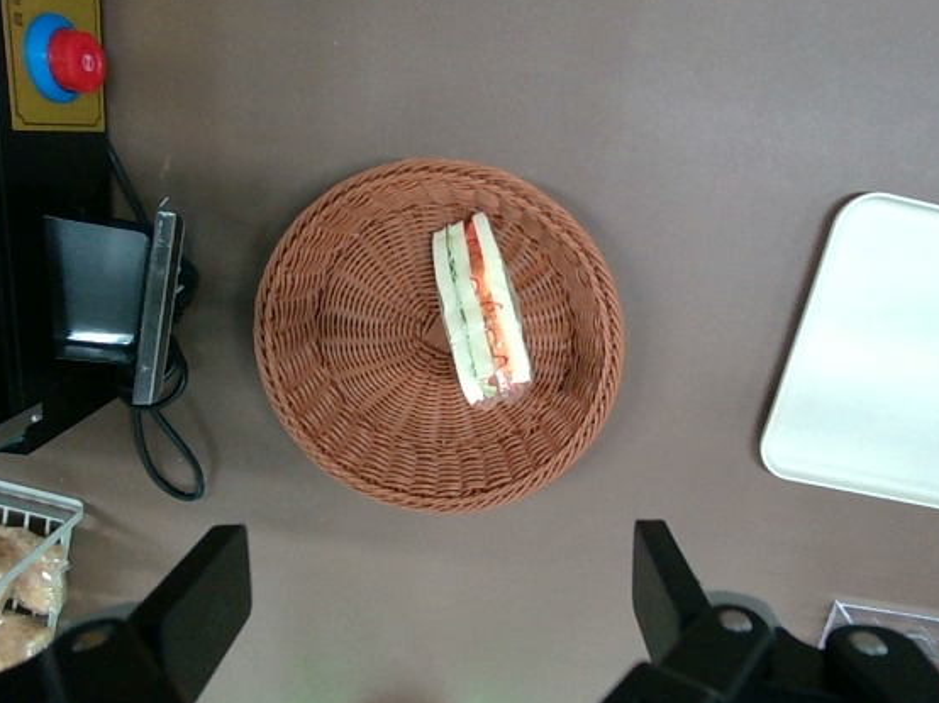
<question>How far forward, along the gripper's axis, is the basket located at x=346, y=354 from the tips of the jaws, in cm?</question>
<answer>40.4 cm.</answer>
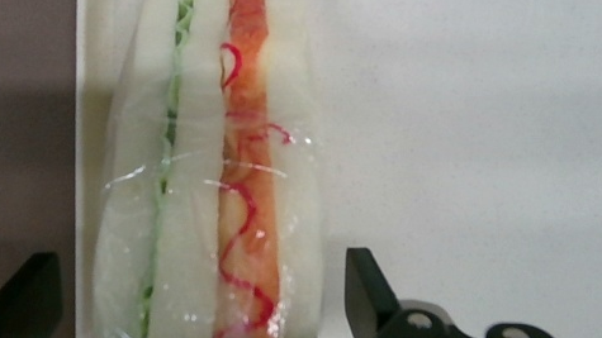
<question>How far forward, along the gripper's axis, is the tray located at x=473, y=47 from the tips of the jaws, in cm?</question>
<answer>4.5 cm.</answer>
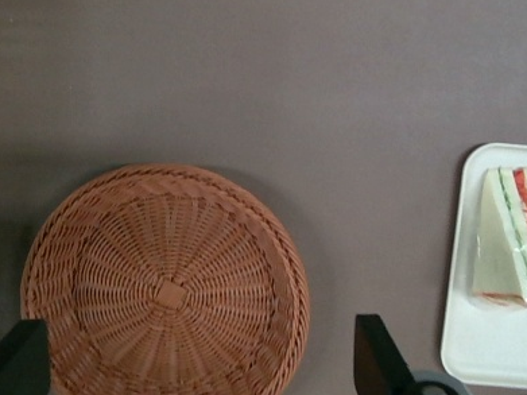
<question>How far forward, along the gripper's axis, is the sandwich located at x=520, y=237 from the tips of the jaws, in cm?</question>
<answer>33.3 cm.</answer>
